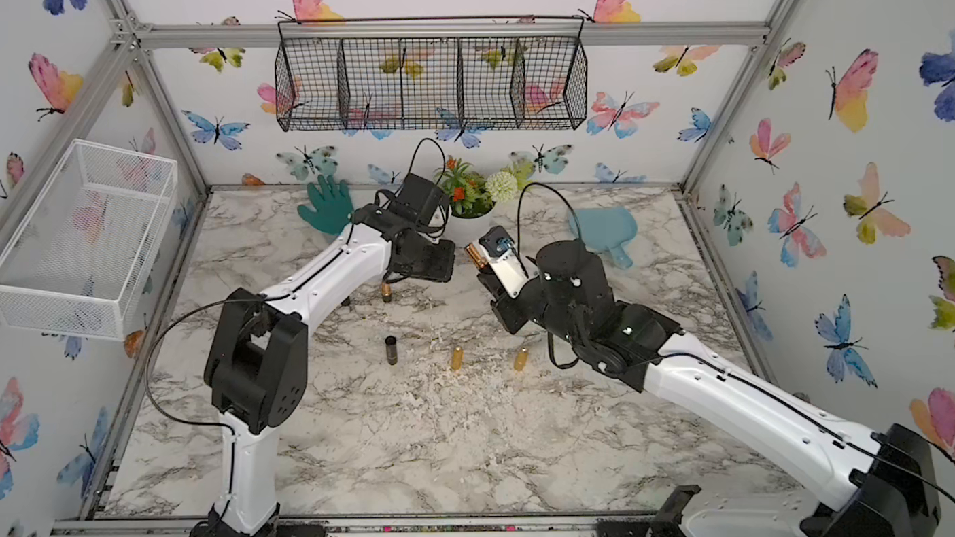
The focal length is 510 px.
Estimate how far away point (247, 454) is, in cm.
56.8
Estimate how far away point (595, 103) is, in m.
1.101
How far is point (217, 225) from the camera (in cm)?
116.4
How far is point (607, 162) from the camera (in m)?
1.233
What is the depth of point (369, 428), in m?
0.876
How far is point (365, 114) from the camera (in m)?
1.123
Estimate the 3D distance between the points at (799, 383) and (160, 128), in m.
1.371
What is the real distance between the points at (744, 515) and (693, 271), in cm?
61.3
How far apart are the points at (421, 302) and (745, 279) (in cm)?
67.6
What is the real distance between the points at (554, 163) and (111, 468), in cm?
107.6
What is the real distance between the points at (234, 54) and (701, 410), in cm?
96.7
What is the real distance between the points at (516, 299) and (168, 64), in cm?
84.1
